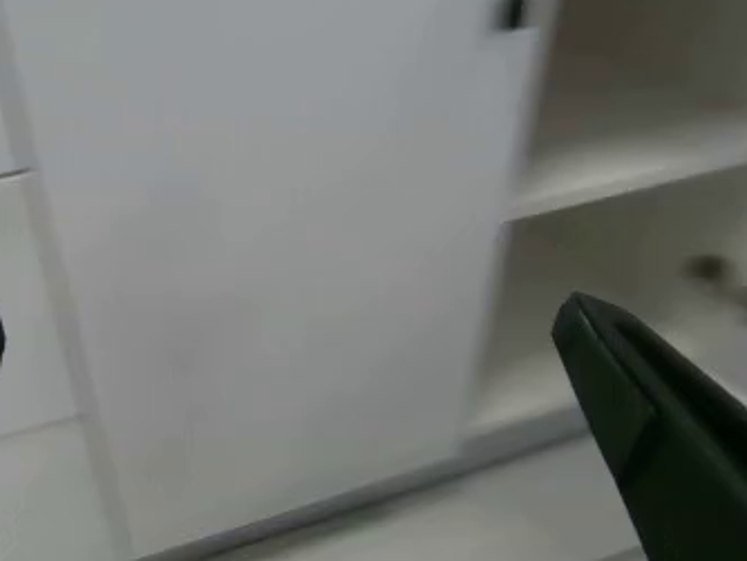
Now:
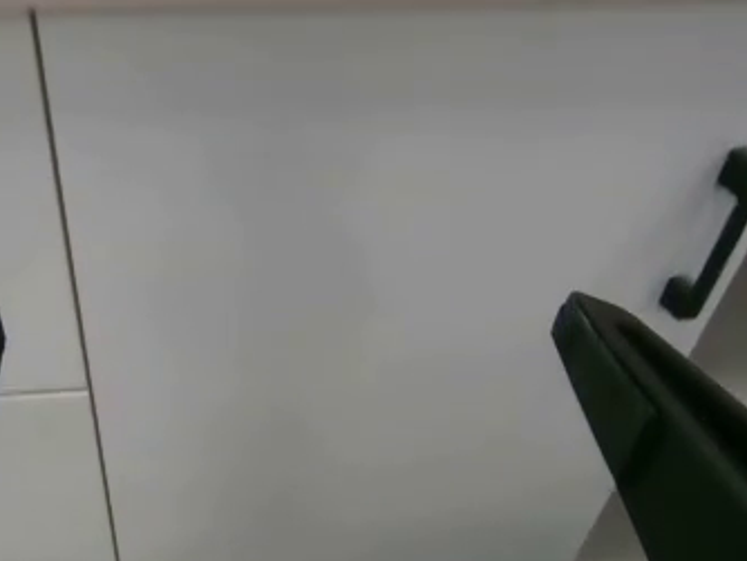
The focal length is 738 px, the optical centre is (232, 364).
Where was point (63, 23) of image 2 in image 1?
out of view
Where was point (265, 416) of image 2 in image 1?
[189, 185]
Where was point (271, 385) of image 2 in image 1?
[190, 148]
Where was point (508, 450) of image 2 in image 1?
[404, 203]
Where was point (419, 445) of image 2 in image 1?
[328, 205]
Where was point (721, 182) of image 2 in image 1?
out of view
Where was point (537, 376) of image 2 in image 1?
[413, 117]
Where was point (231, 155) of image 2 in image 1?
out of view
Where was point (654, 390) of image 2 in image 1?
on the gripper
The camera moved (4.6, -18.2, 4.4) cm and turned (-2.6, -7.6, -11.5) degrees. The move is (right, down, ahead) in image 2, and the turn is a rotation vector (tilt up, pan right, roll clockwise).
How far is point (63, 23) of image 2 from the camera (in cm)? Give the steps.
In image 1: out of view, so can't triangulate
Depth ≈ 30.4 cm
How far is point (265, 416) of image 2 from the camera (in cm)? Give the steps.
In image 1: (189, 185)
Lens distortion: small
With the camera's turn undone = (189, 185) rotated by (2.6, 7.6, 11.5) degrees = (327, 153)
Disparity in y = 153 − 416 = -263 px
Pixels from centre = 153 − 364 = -211 px
Depth = (focal length × move down − pixels from centre × move ahead) / disparity = (738 × (-18.2) − (-211) × 4.4) / (-263) = (-13431.6 − (-928.4)) / (-263) = -12503.2 / (-263) = 47.5 cm
